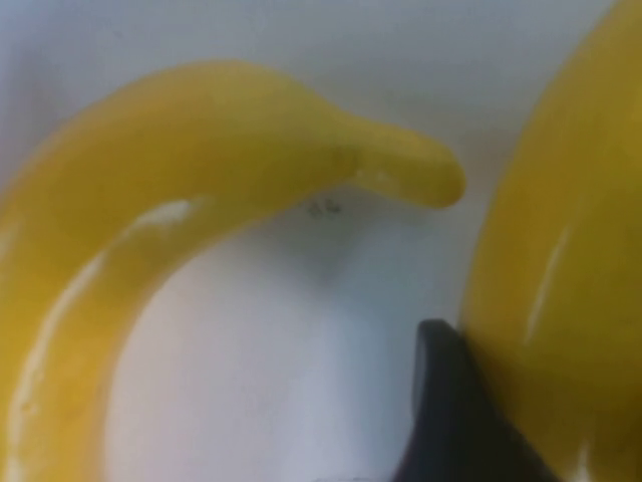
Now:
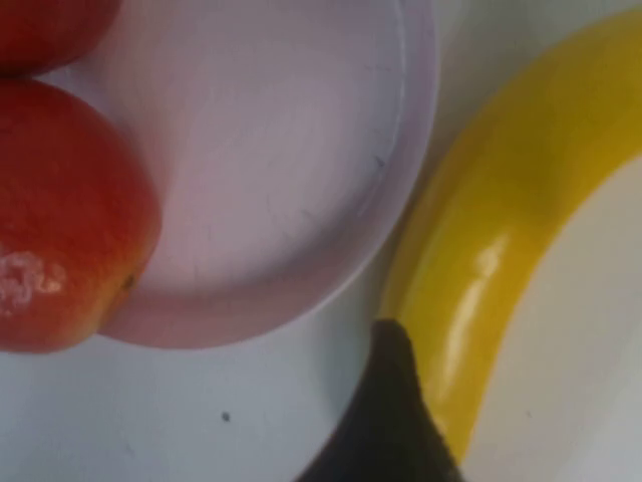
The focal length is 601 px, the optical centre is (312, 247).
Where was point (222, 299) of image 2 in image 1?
out of view
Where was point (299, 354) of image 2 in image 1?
out of view
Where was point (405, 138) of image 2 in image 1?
out of view
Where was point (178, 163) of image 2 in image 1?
out of view
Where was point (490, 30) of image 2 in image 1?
[27, 128]
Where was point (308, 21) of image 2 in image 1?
out of view
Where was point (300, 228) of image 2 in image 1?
out of view
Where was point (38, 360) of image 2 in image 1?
out of view
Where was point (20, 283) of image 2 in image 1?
out of view
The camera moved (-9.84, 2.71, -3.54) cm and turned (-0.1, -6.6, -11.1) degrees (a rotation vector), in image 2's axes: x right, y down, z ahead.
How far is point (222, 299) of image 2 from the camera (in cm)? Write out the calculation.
Same point in image 1: out of view, so can't triangulate
Estimated depth ≈ 21.9 cm
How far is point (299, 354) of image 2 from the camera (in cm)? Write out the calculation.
Same point in image 1: out of view, so can't triangulate
Estimated depth ≈ 21.9 cm
